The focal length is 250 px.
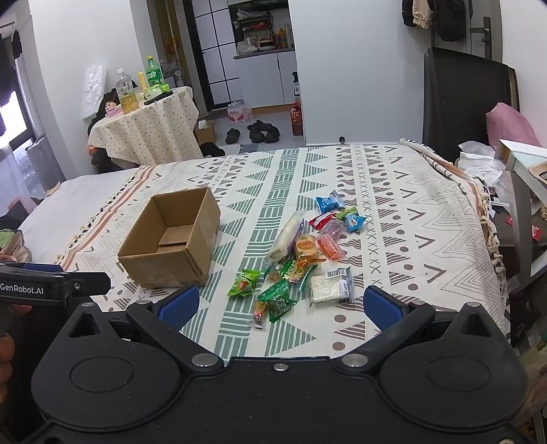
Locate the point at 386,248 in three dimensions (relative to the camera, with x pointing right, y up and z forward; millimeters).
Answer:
(197, -42, 444)

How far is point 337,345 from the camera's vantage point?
328mm

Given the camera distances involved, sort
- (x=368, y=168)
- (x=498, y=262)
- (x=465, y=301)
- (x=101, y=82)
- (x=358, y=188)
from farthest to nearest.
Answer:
(x=101, y=82) → (x=368, y=168) → (x=358, y=188) → (x=498, y=262) → (x=465, y=301)

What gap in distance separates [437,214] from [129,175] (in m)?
1.10

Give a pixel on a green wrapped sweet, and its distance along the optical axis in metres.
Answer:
[244, 282], 0.414 metres

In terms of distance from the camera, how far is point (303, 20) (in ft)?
3.90

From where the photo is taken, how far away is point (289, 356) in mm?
329

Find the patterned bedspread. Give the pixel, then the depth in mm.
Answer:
(410, 219), 491 mm

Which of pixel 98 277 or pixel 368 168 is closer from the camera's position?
pixel 98 277

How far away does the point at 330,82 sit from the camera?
1.45 meters

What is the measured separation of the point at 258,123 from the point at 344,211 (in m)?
1.96

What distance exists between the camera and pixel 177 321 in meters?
0.10

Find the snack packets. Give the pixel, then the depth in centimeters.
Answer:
(304, 253), 42.1 centimeters

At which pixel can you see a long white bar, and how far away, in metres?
(285, 236), 0.443 metres

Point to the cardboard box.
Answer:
(171, 246)

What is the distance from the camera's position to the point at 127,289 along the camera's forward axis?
1.498ft

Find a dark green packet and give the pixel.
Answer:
(278, 301)

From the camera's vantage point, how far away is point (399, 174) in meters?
0.62

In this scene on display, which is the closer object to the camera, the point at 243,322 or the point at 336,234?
the point at 243,322

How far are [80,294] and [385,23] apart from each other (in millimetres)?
1791

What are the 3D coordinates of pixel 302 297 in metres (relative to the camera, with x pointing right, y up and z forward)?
(0.037, -0.117, 0.401)

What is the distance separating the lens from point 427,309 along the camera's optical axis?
0.08 m

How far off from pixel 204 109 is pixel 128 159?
2.59 meters
